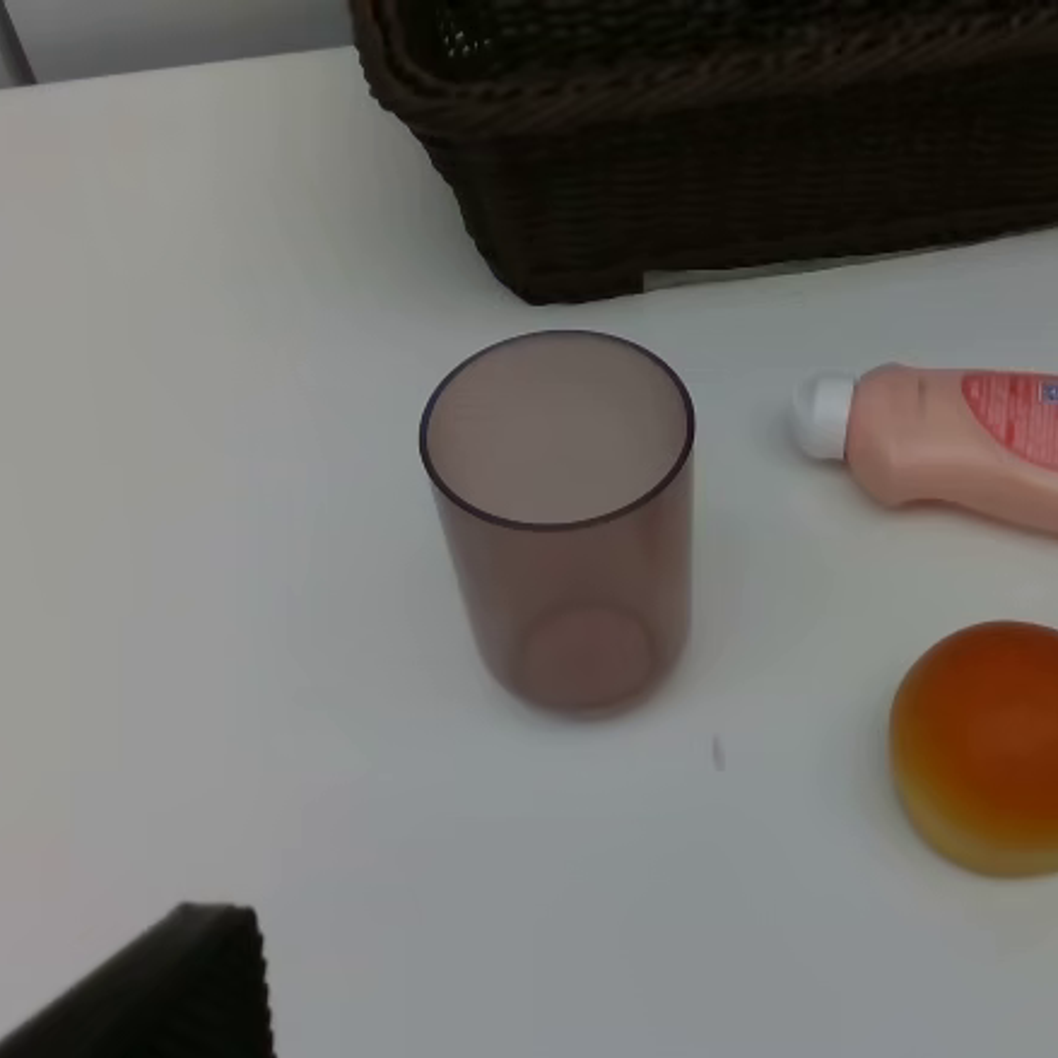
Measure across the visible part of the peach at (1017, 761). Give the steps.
Real span ≈ 6.8 cm
Edges: (1017, 622), (1017, 876)
Apparent span = 876 − 622 = 254 px
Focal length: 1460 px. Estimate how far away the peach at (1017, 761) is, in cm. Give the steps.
Distance from the camera = focal length × real span / apparent span = 1460 × 6.8 / 254 = 39.1 cm
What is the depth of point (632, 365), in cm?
38.2
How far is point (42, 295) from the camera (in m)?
0.532
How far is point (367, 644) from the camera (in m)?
0.444
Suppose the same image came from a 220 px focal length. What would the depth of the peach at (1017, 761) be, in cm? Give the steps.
Distance from the camera = focal length × real span / apparent span = 220 × 6.8 / 254 = 5.9 cm
